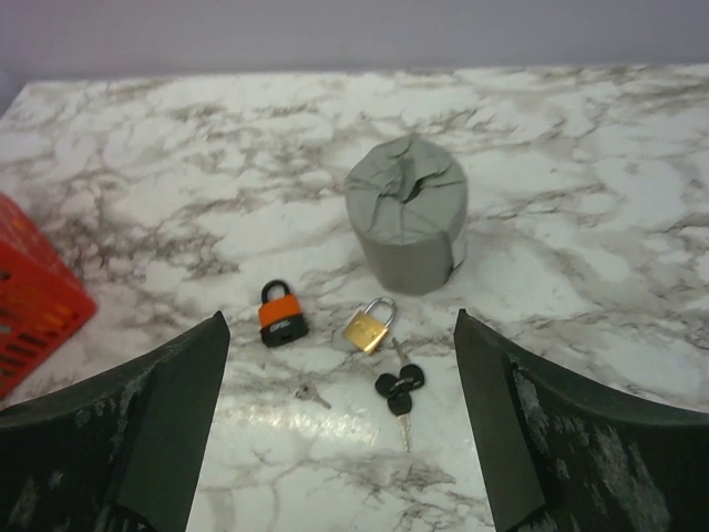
If you moved each item into the custom-cut foam slot meant for the other, which would drop in easily, the grey roll at (407, 188) or the orange padlock at (284, 326)? -> the orange padlock
Is this statement false or true: the orange padlock at (284, 326) is smaller than the grey roll at (407, 188) in real life? -> true
Is less or more of the red basket at (45, 305) found on the photo's left half than on its right half? -> more
To close the gap between the orange padlock at (284, 326) and the grey roll at (407, 188) by moving only the orange padlock at (284, 326), which way should the arm slide it in the image, left or right? -> right
If a horizontal line swept down the image from its top edge, which would it touch first, the key at (306, 392) or the grey roll at (407, 188)? -> the grey roll
To make space for a caption beside the orange padlock at (284, 326), away from the grey roll at (407, 188), should the image be padded on the left or right edge? -> left
